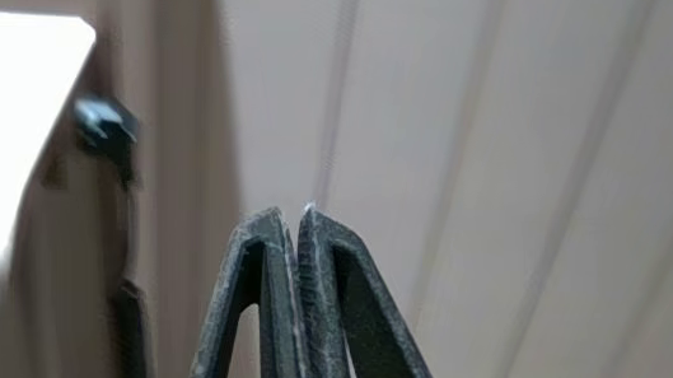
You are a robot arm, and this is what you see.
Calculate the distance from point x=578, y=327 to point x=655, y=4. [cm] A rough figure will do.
41 cm

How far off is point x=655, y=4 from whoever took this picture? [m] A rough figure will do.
0.77 m

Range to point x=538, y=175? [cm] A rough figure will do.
88 cm

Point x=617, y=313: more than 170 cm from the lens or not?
No

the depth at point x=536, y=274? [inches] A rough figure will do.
38 in

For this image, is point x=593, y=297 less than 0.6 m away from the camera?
No

